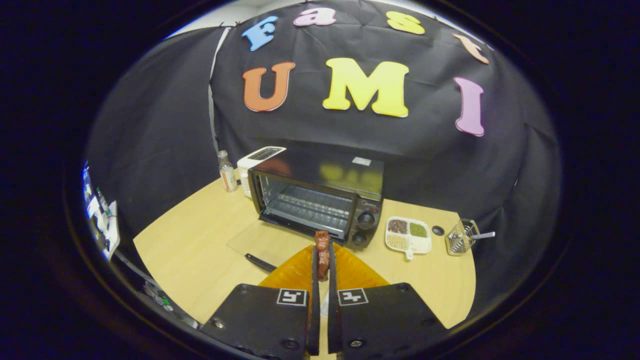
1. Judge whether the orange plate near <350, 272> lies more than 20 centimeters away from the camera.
no
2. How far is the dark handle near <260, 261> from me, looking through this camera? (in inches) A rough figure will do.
approx. 12 inches
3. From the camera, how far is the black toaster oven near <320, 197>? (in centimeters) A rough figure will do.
approx. 54 centimeters
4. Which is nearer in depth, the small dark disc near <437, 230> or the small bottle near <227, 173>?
the small dark disc
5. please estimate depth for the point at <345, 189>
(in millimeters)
approx. 320 millimeters
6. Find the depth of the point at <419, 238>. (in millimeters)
approx. 399 millimeters
